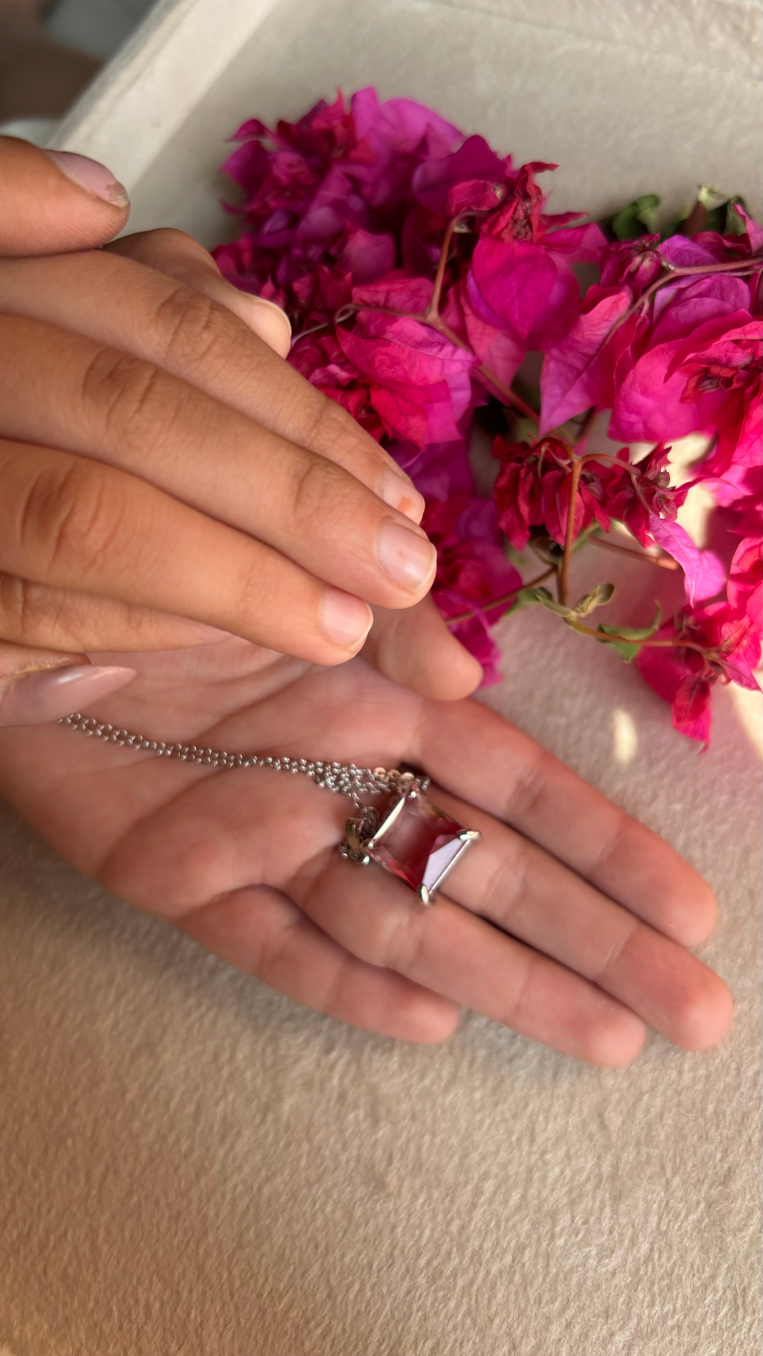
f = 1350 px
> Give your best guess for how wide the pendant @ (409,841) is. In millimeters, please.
18 mm
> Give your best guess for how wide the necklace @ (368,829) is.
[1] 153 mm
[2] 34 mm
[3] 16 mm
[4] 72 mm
3
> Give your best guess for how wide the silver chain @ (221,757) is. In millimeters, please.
2 mm
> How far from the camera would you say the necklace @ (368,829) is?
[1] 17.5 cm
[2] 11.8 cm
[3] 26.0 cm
3
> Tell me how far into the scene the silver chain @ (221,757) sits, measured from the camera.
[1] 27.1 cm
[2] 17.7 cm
1
